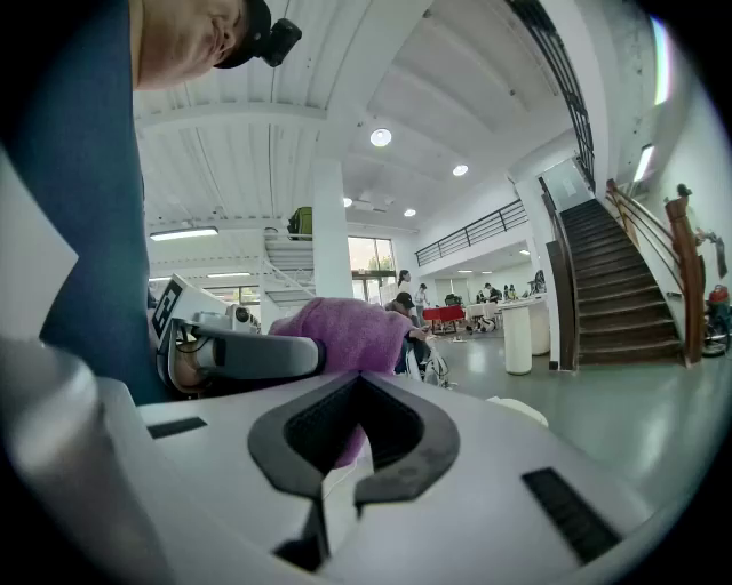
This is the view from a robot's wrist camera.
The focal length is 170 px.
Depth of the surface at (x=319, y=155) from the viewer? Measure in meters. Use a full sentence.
The range from the camera to the surface at (x=319, y=155) is 1.438 m.

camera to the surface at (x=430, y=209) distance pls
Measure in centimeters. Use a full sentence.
Along the camera's viewing axis, the surface at (x=430, y=209) is 688.1 cm out.

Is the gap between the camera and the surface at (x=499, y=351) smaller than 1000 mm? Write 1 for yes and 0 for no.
0

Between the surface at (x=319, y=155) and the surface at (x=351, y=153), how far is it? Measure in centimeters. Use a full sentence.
The 3D distance between the surface at (x=351, y=153) and the surface at (x=319, y=155) comes to 380.0 cm.

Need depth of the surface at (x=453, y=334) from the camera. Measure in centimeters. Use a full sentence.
Seen from the camera, the surface at (x=453, y=334) lies at a depth of 408.1 cm.

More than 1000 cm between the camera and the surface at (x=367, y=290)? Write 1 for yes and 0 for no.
0

